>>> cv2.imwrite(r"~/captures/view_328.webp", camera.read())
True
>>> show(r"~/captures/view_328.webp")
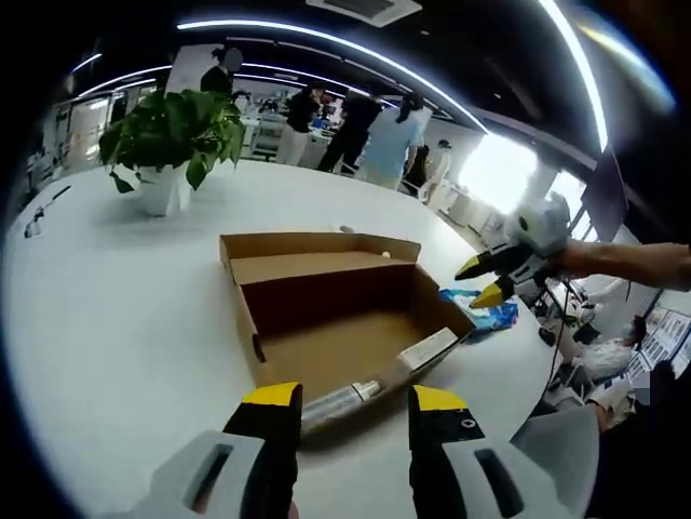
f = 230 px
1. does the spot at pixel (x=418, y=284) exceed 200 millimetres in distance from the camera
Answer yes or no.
Yes
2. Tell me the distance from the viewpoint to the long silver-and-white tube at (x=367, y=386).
Approx. 242 millimetres
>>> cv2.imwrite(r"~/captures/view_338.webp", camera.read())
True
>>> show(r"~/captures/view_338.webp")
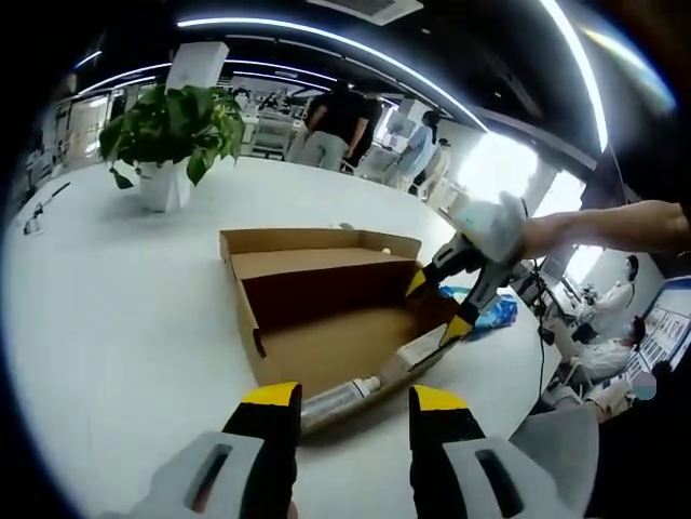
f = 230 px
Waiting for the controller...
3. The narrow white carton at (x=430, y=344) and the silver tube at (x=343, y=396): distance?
Approx. 127 millimetres
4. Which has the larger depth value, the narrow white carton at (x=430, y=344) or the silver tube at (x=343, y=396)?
The narrow white carton
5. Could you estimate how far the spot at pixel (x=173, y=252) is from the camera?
Approx. 297 millimetres
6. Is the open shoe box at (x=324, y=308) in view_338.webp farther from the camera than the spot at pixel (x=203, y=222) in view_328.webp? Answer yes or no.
No
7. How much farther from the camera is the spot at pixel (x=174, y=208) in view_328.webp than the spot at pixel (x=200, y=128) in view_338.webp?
85 millimetres
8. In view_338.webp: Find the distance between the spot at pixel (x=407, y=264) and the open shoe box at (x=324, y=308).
Approx. 154 millimetres
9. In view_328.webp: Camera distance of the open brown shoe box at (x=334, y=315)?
Approx. 338 millimetres
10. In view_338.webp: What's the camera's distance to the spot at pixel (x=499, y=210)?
Approx. 194 millimetres
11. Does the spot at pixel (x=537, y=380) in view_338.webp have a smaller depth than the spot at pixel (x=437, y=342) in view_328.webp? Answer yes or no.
No
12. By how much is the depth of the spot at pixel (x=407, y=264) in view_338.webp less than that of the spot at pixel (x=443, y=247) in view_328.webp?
405 millimetres
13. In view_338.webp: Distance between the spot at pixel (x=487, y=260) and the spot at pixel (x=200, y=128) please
Approx. 539 millimetres
